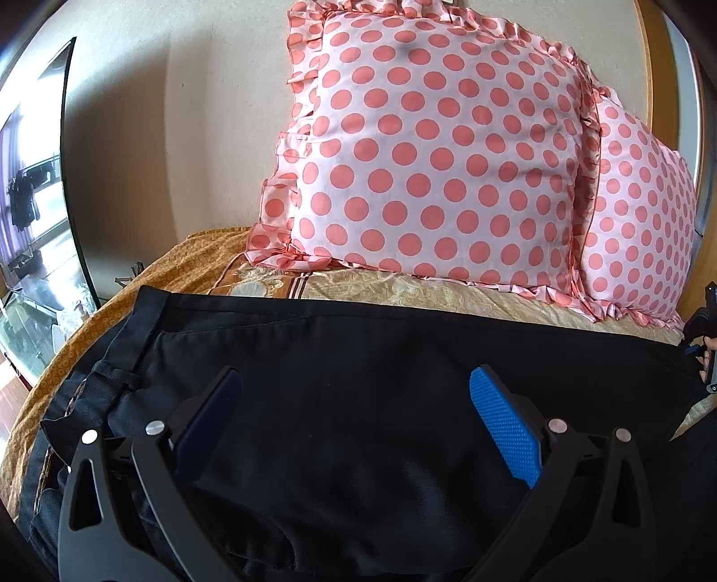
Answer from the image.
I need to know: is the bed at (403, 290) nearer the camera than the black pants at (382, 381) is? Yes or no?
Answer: No.
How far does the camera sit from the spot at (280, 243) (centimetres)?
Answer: 37.7 cm.
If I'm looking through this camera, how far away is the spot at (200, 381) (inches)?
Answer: 6.8 in.
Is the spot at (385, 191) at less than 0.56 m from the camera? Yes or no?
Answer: Yes.
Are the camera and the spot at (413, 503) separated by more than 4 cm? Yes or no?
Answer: Yes.
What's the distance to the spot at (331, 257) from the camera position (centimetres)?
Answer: 35.9 cm.
